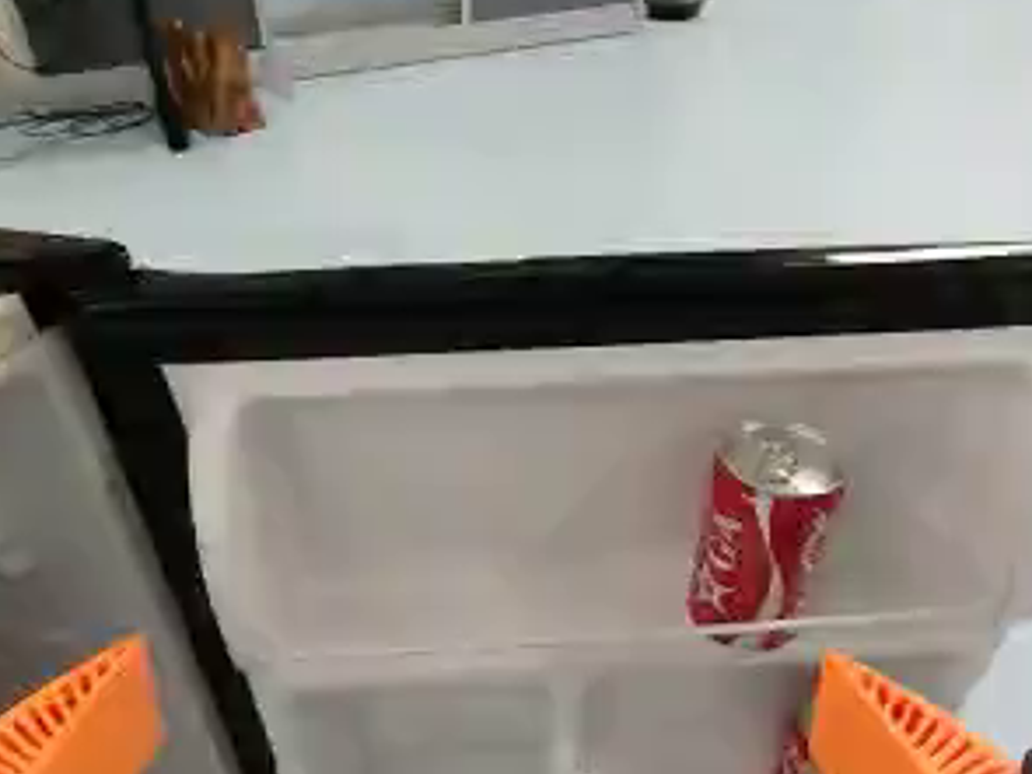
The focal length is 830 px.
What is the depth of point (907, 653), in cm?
41.3
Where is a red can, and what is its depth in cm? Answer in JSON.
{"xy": [778, 485], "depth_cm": 35.9}
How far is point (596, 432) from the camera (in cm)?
37.6
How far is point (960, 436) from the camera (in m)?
0.379
